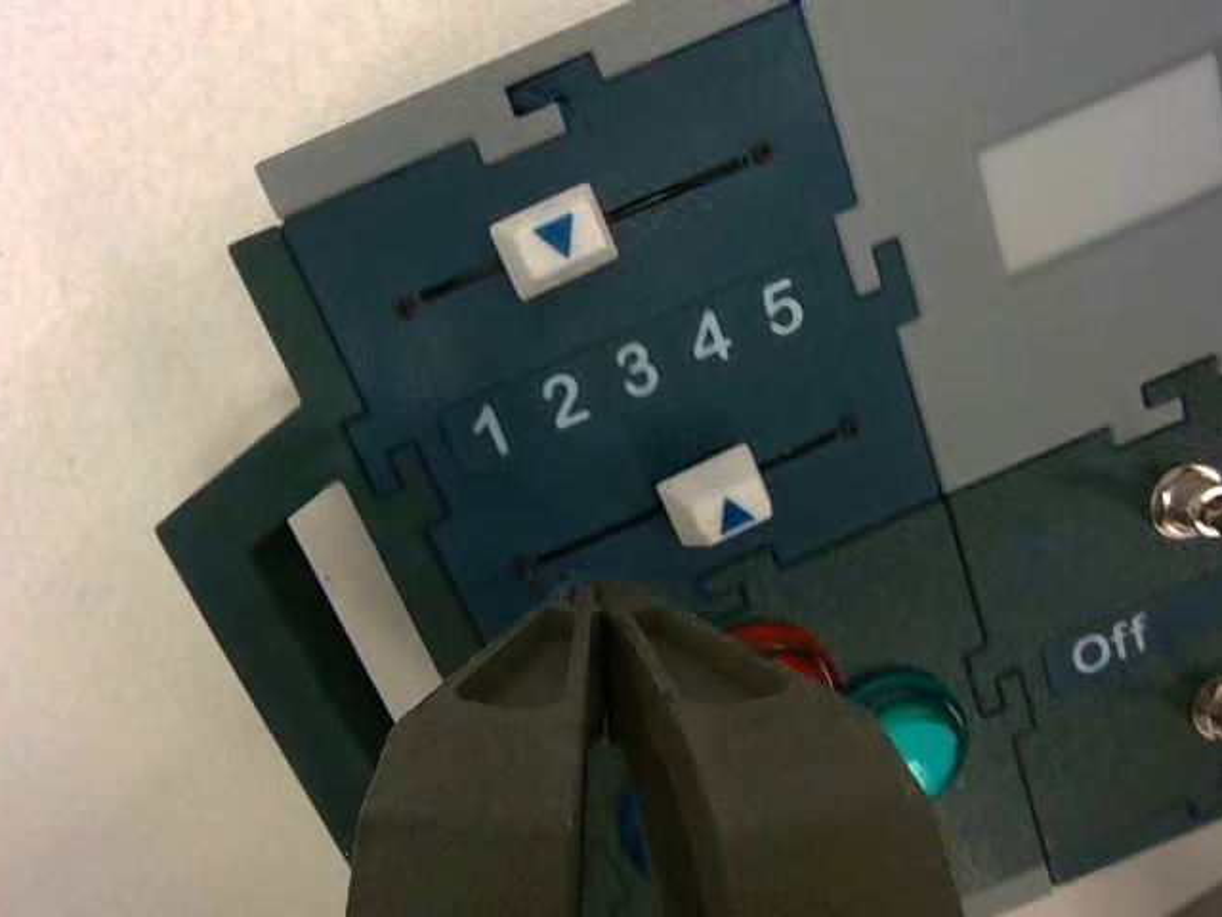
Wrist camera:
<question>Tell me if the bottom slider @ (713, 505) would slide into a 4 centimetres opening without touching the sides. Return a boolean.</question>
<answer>True</answer>
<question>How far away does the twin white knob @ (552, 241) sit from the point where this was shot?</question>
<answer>0.136 metres</answer>
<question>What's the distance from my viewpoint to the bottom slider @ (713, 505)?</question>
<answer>0.152 metres</answer>
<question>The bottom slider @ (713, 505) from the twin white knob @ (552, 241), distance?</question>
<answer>0.056 metres</answer>
